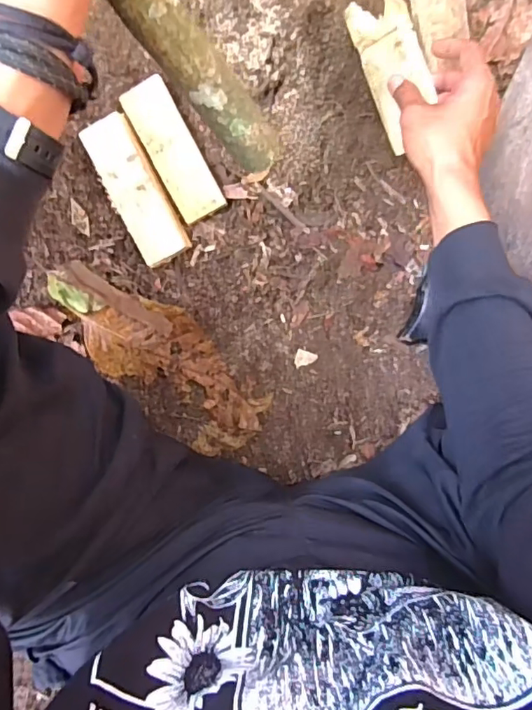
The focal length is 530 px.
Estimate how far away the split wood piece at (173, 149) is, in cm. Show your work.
Opposite edges: (138, 84), (209, 215)
True span ~ 16.2 cm
Span in the image = sqrt((209 - 138)**2 + (215 - 84)**2) = 149 px
Depth = focal length * true span / span in the image = 530 * 16.2 / 149 = 57.6 cm
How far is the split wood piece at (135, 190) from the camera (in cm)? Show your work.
Opposite edges: (97, 120), (171, 259)
True span ~ 17.2 cm
Span in the image = sqrt((171 - 97)**2 + (259 - 120)**2) = 157 px
Depth = focal length * true span / span in the image = 530 * 17.2 / 157 = 58.1 cm
